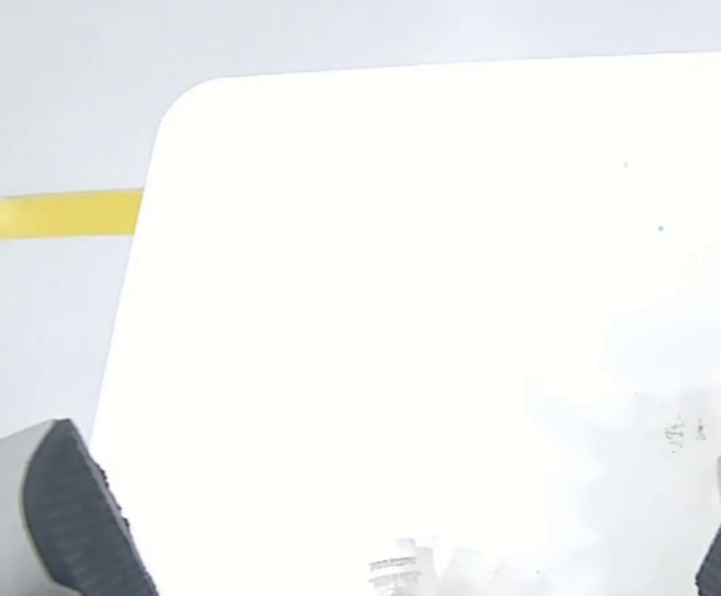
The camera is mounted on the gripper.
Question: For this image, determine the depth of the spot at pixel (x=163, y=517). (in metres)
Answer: 0.427

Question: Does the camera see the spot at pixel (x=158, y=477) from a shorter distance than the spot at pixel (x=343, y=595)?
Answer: no

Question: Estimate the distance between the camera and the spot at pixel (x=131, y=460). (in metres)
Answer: 0.451

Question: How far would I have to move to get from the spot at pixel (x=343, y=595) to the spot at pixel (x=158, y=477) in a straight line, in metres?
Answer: 0.157

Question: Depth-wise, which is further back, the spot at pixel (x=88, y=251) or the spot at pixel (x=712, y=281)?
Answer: spot at pixel (x=88, y=251)

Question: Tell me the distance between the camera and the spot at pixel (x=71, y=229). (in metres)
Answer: 1.382

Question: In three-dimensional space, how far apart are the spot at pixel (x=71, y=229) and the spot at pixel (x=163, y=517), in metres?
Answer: 1.089

